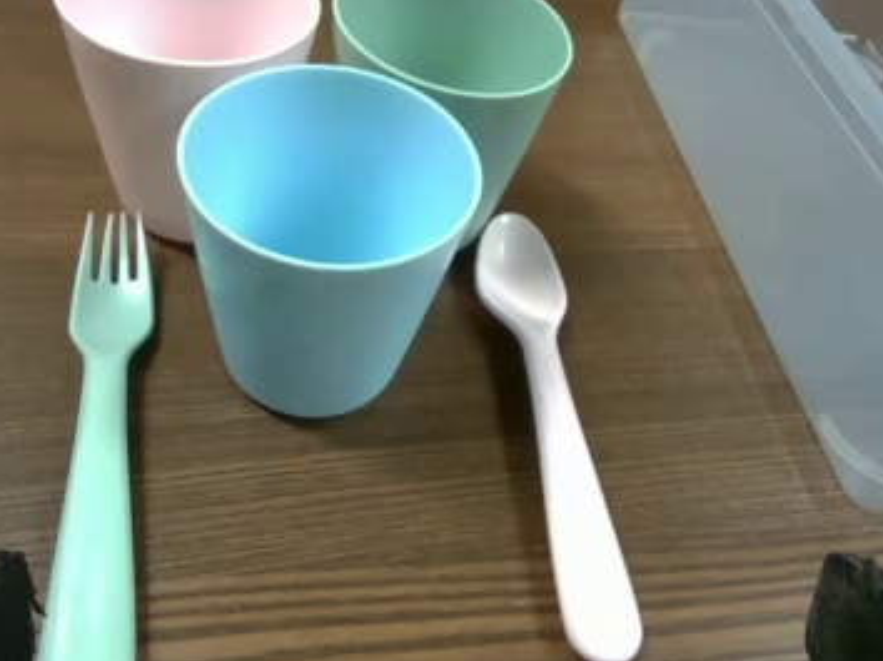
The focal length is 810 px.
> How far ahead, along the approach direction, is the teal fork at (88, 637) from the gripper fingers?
6.8 cm
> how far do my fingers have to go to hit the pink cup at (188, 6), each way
8.1 cm to the left, 4.3 cm up, 22.1 cm forward
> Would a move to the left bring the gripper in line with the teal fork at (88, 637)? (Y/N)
Y
